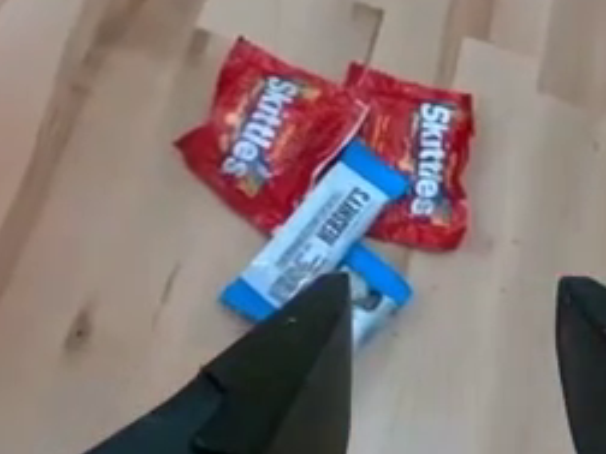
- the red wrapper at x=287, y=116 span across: 6 cm
